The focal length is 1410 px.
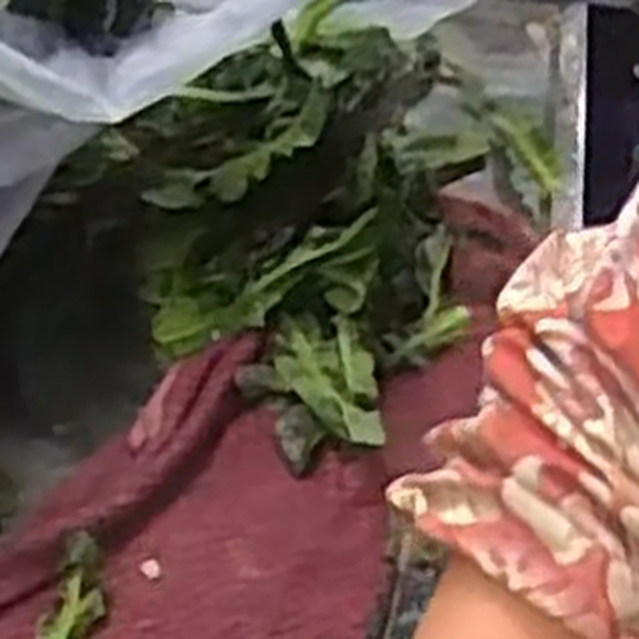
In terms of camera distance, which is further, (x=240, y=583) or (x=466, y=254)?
(x=466, y=254)

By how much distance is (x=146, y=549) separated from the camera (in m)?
0.644

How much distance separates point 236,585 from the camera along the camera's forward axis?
24.93 inches

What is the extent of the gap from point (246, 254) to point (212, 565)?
169 millimetres

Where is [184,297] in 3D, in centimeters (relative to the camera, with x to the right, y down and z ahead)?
(-7.2, -1.2, 75.1)

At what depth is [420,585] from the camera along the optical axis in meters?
0.633

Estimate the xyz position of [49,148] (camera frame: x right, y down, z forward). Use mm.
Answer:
(-127, -80, 660)

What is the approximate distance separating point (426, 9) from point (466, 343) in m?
0.380

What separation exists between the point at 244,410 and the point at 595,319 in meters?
0.353

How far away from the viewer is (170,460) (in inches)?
26.03

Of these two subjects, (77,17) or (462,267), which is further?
(462,267)

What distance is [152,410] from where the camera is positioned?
67.3cm

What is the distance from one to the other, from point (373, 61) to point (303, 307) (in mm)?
309

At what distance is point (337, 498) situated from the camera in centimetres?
67.6

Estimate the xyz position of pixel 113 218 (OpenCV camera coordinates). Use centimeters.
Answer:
(-10.7, -5.2, 73.3)

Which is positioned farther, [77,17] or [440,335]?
[440,335]

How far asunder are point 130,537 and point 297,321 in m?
0.159

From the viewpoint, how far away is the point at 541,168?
0.930 metres

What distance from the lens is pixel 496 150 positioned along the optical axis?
943 mm

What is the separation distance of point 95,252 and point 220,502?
156mm

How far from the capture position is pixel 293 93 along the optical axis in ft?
2.440
